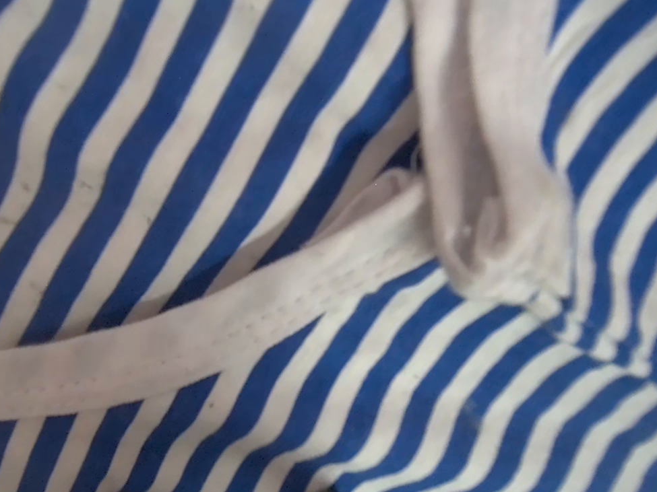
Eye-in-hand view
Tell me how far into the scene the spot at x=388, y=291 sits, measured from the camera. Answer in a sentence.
The distance between the camera and the spot at x=388, y=291 comes out to 8.8 cm.
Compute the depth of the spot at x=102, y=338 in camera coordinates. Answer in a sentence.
The range from the camera to the spot at x=102, y=338 is 7.8 cm.
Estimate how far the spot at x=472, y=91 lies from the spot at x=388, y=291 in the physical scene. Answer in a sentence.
The vector from the spot at x=388, y=291 to the spot at x=472, y=91 has a length of 3.3 cm.
